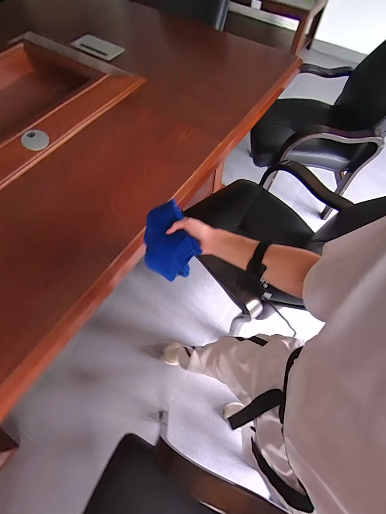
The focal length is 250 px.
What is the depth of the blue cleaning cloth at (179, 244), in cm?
60.6
